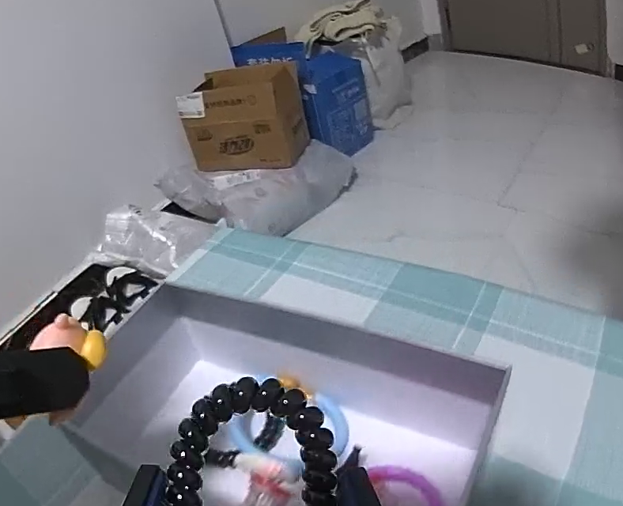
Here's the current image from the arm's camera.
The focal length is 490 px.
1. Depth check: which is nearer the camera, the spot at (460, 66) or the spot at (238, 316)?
the spot at (238, 316)
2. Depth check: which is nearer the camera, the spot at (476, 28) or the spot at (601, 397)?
the spot at (601, 397)
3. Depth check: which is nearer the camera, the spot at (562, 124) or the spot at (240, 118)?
the spot at (240, 118)
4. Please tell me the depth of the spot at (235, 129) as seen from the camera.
roughly 1125 mm
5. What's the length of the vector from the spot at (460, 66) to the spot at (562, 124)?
roughly 738 mm
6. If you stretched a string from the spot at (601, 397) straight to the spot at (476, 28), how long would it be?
roughly 2414 mm
